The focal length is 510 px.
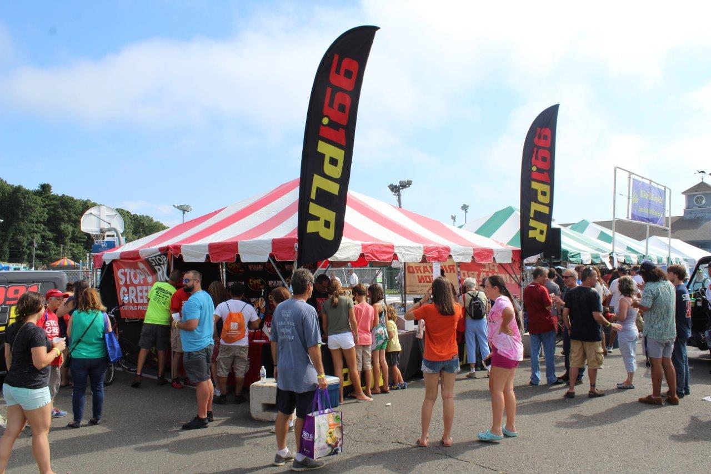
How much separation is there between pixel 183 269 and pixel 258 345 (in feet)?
11.1

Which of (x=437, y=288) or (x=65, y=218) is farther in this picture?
(x=65, y=218)

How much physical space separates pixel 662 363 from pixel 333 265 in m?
6.27

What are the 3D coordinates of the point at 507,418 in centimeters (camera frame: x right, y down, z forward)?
(155, 186, 518)

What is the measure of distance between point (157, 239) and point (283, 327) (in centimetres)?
640

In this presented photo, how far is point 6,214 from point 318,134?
69032 mm

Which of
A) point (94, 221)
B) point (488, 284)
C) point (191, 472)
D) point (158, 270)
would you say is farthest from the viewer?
point (94, 221)

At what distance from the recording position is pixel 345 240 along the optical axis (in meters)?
7.30

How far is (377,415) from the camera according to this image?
6.08 metres

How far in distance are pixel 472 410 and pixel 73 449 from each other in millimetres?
4407

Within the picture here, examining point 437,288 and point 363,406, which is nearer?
point 437,288

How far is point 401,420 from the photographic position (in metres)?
5.86

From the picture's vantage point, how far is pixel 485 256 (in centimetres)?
944

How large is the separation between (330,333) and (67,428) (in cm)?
317

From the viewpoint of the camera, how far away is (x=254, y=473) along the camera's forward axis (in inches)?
170

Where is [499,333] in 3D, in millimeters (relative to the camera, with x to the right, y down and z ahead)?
(1416, 953, 5000)

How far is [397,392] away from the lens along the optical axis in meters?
7.29

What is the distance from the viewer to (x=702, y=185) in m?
65.7

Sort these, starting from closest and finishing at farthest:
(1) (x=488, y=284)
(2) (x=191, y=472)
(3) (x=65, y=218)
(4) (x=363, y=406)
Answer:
(2) (x=191, y=472)
(1) (x=488, y=284)
(4) (x=363, y=406)
(3) (x=65, y=218)

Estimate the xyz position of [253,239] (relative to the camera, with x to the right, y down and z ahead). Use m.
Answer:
(-1.48, 0.03, 7.34)

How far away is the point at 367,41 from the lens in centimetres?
673

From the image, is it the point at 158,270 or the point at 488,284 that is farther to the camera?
the point at 158,270

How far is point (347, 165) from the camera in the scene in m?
6.78
